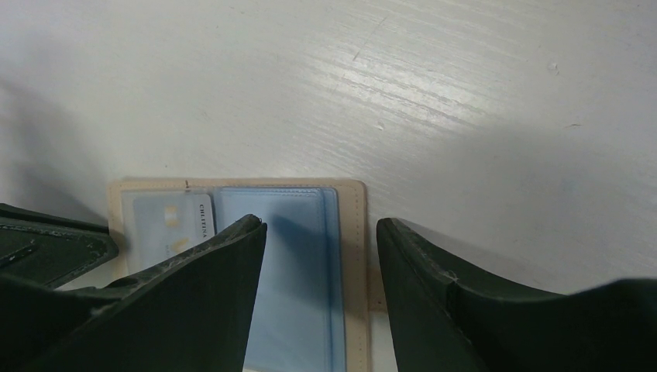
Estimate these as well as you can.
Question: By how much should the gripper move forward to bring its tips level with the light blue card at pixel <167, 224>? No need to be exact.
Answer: 27 millimetres

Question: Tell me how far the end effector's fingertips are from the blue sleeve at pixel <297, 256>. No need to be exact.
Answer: 30 millimetres

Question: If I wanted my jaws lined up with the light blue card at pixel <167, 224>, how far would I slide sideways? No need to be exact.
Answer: left by 92 millimetres

